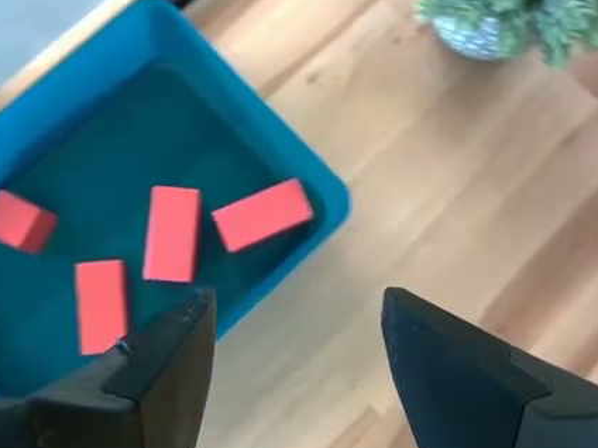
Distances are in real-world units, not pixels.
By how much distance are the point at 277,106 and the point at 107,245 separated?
0.161m

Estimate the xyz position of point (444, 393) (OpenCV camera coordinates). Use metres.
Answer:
(0.024, 0.029, 0.078)

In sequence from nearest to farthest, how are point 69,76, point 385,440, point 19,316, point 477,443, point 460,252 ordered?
point 477,443
point 69,76
point 19,316
point 385,440
point 460,252

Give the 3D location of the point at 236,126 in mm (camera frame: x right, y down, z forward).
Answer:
(-47, -72, 335)

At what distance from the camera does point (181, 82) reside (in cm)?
33.6

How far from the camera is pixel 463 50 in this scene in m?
0.351

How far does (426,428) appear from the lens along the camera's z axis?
0.086 metres

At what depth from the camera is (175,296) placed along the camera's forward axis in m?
0.315

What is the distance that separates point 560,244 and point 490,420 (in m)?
0.340

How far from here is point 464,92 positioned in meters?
0.368

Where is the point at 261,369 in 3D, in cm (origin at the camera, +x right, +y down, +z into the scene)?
(-2.7, 10.2, 31.8)

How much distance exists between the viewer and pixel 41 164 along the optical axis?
12.36 inches

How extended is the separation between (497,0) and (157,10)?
0.670ft

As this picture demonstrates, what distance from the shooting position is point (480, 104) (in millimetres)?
368

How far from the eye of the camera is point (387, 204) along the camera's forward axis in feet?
1.138

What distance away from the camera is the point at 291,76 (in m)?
0.352

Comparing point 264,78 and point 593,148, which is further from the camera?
point 593,148

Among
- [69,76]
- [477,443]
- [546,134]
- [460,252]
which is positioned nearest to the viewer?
[477,443]

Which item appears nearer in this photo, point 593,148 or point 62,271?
point 62,271

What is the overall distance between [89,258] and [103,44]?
0.468 ft

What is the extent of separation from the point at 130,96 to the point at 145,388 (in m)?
0.311

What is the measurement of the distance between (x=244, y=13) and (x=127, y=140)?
135mm

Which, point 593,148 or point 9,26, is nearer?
point 593,148
